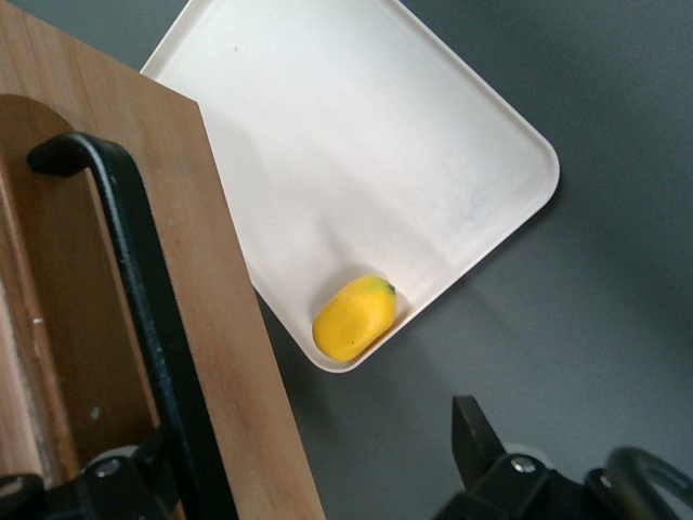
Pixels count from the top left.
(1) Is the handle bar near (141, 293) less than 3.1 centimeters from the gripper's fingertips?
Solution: No
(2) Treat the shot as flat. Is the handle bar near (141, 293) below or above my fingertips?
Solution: Above
